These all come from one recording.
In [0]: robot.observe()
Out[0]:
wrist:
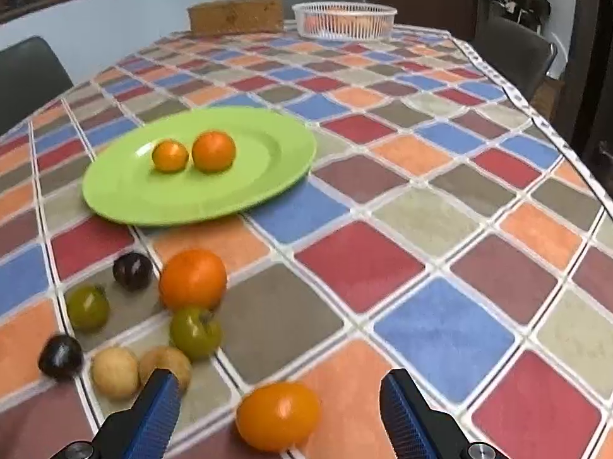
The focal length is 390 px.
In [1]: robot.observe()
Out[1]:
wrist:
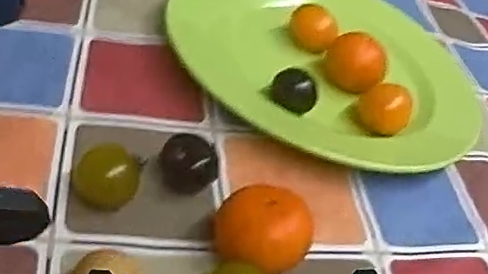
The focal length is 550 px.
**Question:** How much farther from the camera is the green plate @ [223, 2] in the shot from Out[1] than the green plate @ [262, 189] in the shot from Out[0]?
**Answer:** 8.2 centimeters

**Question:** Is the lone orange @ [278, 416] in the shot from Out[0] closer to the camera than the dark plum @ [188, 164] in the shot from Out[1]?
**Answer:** yes

